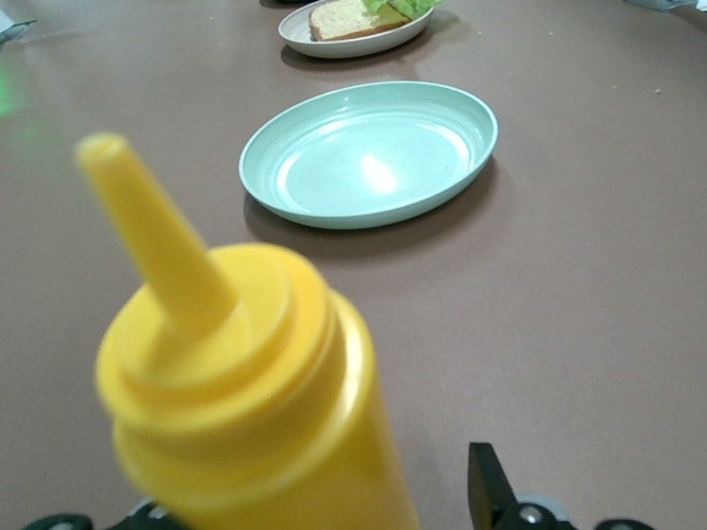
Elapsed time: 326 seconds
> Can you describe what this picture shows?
A yellow squeeze bottle is close to the camera above a brownish table, with an empty pale turquoise plate behind it and a dish holding bread and something leafy and green further back.
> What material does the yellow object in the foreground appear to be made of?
Plastic
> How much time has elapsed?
326 seconds have elapsed.
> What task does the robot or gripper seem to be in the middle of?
Handling a squeeze bottle
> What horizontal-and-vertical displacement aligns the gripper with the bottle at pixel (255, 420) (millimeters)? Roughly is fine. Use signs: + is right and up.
(-9, 52)
